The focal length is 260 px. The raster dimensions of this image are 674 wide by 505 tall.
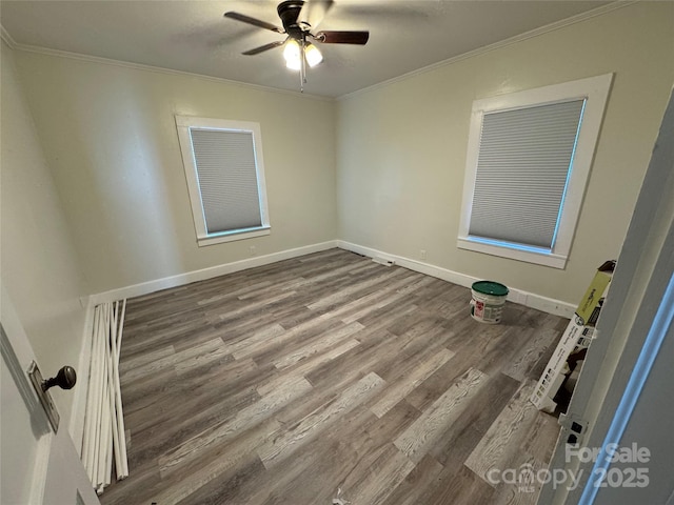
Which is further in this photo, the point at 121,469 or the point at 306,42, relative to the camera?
the point at 306,42

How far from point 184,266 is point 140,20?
102 inches

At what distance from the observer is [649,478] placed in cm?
47

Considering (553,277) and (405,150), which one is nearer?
(553,277)

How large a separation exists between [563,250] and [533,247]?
0.25 m

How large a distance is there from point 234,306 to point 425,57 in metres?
3.48

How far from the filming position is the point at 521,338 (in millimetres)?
2305

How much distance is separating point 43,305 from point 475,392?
273 centimetres

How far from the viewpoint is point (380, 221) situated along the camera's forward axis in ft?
13.9

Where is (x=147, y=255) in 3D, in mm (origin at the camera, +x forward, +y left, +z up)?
(3287, 2383, -33)

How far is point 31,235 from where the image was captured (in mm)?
1646

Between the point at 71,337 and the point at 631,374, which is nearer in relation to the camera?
the point at 631,374

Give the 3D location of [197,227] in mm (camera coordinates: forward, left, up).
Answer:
(3576, 1913, 339)

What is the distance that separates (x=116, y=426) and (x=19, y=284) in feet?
3.13

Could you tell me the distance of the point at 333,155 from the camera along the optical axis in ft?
15.4

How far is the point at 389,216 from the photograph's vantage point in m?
4.08

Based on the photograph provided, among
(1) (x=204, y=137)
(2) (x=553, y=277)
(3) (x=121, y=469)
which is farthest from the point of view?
(1) (x=204, y=137)

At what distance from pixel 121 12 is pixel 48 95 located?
135 cm

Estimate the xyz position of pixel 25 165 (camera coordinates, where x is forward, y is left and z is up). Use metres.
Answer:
(1.95, 2.33, 0.65)

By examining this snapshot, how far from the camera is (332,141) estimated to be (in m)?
4.60

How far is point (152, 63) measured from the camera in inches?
111

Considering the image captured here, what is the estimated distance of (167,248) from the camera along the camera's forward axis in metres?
3.42

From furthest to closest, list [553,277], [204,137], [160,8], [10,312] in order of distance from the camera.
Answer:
[204,137]
[553,277]
[160,8]
[10,312]
